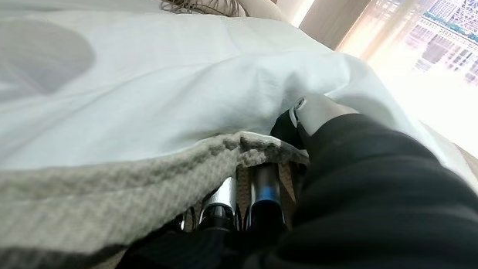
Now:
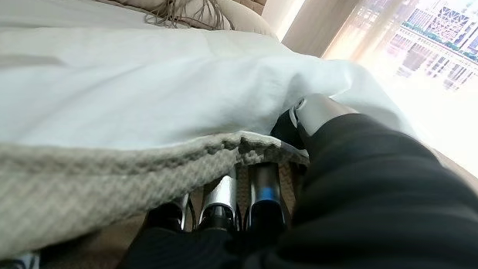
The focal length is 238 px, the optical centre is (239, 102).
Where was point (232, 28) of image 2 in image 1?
[248, 15]
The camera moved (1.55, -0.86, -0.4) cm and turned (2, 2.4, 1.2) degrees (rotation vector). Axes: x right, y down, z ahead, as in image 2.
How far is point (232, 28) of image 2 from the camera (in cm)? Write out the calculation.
In image 1: (248, 15)
Lens distortion: small
With the camera's turn undone = (248, 15) rotated by (-2, -2.4, -1.2) degrees = (236, 24)
Disparity in x = 236 - 232 = 4 px, too small to triangulate
Depth ≈ 127.8 cm
